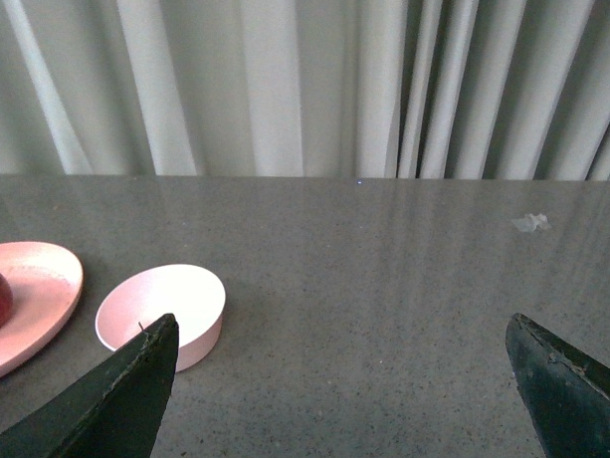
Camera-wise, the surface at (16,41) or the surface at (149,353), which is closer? surface at (149,353)
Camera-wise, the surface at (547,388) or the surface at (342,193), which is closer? surface at (547,388)
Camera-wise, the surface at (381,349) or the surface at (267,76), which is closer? surface at (381,349)
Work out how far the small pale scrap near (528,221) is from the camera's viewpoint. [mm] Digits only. 575
